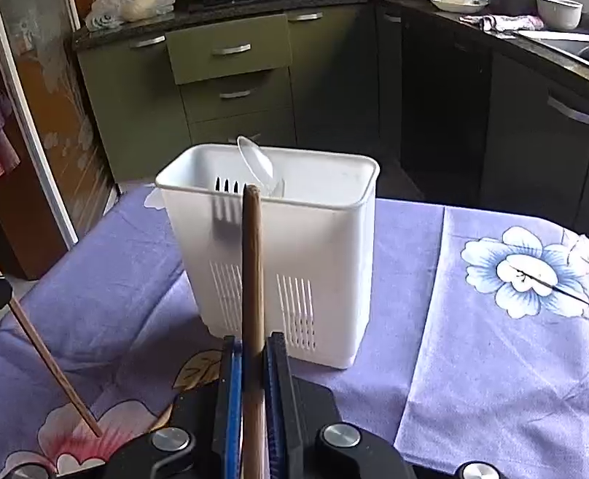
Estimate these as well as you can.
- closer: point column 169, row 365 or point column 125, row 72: point column 169, row 365
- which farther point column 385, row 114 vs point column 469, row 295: point column 385, row 114
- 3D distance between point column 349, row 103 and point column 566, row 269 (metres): 1.7
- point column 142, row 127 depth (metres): 1.9
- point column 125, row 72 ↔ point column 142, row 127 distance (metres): 0.3
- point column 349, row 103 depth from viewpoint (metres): 2.0
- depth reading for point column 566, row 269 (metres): 0.4
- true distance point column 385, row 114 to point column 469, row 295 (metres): 1.6
